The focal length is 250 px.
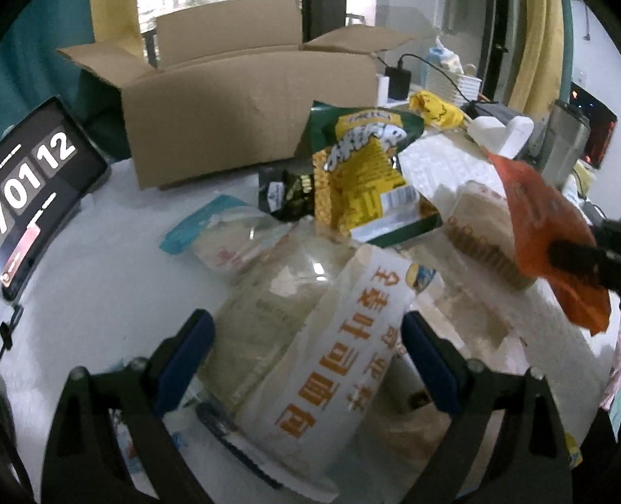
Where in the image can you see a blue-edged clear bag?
[227,236]

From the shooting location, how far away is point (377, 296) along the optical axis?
0.106 meters

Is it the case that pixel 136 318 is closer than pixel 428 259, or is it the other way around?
pixel 136 318

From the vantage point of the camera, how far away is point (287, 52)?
175 mm

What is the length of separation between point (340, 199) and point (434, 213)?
0.256 ft

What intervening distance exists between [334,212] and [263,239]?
0.176ft

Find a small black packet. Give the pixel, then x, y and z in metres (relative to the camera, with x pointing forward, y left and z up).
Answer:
(287, 192), at (0.198, 0.019, 0.049)

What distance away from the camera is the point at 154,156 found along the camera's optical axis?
0.591 feet

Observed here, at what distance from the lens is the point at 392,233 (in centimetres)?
17.1

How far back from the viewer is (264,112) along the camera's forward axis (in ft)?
0.652

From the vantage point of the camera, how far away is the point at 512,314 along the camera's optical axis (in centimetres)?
14.7

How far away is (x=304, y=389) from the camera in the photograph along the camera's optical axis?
8.6 centimetres

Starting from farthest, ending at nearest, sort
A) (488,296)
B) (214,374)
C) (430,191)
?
(430,191), (488,296), (214,374)

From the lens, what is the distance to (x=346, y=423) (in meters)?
0.077

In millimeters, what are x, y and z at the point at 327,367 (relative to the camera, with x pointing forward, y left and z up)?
(90, -7, -46)

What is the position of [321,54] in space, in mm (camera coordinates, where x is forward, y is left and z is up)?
(185, -12, 193)

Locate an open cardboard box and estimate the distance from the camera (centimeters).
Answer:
(247, 108), 19.1 centimeters

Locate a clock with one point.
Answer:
(29, 176)

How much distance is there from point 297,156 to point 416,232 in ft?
0.449

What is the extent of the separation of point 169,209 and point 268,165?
119mm

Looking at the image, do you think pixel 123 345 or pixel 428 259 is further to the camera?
pixel 428 259
